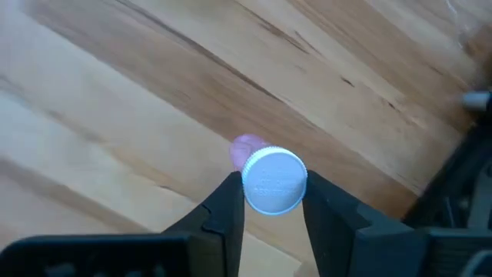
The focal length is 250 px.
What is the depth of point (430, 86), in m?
0.186
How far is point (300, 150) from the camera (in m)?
0.184
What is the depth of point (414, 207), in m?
0.203
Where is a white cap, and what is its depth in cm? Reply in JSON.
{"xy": [274, 170], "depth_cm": 9.6}
